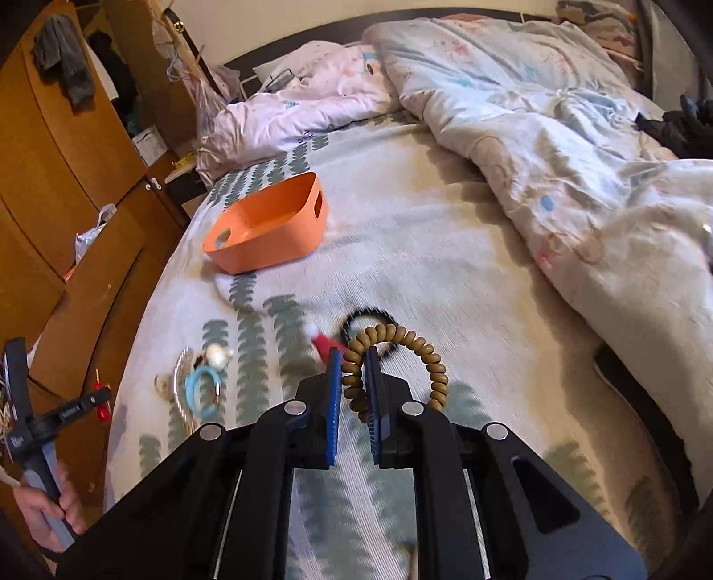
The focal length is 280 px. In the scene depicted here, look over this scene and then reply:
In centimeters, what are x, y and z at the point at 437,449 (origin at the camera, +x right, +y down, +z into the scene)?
(2.2, 4.3, 6.1)

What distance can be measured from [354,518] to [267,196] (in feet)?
1.535

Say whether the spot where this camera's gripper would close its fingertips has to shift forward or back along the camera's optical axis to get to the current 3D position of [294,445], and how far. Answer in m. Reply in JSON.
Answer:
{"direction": "back", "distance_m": 0.060}

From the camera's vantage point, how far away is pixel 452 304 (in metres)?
0.269

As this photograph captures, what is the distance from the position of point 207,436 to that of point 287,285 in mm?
297

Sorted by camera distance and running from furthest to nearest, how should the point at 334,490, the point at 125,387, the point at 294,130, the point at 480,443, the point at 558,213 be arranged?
the point at 294,130, the point at 125,387, the point at 558,213, the point at 334,490, the point at 480,443

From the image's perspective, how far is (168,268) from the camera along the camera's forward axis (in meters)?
0.525

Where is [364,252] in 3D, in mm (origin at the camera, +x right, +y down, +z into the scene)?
(16, -44, 354)

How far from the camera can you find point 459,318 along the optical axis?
25.7 centimetres

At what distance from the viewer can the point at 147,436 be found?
25.7 cm

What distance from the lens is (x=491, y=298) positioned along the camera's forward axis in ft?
0.845

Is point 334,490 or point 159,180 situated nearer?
point 334,490

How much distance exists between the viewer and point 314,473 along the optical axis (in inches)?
7.53

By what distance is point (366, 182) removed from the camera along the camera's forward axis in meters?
0.477

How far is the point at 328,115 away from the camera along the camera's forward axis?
676 millimetres

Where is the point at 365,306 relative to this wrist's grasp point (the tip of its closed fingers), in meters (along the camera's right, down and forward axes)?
(0.013, -0.015, 0.169)

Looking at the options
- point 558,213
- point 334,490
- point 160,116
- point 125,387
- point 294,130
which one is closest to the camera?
point 334,490

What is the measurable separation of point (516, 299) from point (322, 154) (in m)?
0.532

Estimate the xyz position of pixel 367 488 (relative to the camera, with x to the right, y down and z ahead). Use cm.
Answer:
(1.1, 15.4, 17.1)

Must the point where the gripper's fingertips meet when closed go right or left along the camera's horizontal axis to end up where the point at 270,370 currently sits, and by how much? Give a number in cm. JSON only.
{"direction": "left", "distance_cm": 9.3}

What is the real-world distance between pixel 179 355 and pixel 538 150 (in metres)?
0.563

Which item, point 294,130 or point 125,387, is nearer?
point 125,387

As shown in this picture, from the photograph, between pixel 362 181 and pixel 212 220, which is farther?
pixel 212 220

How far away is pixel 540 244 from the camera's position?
243 millimetres

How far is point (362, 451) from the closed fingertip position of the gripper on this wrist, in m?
0.115

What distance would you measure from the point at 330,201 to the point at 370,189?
0.235 feet

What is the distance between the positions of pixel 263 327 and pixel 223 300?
0.107m
